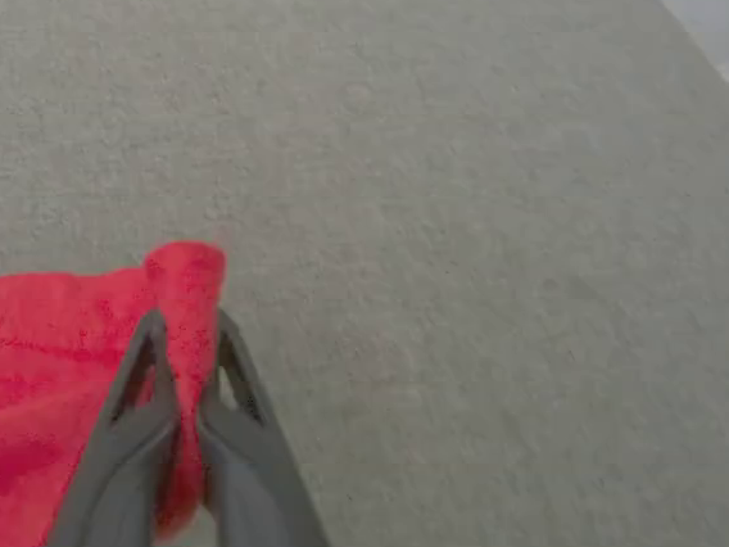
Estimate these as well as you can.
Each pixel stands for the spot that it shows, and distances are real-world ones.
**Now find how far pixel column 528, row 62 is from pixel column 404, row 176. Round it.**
9 centimeters

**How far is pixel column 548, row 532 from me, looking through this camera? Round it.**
19 centimeters

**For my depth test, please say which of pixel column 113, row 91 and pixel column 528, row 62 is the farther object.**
Pixel column 528, row 62

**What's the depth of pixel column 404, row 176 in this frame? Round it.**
24 centimeters

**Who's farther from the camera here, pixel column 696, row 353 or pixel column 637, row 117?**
Pixel column 637, row 117

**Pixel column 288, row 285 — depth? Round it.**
20 centimeters

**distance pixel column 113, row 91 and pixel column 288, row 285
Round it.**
10 centimeters

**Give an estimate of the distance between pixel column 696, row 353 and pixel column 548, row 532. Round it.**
8 centimeters

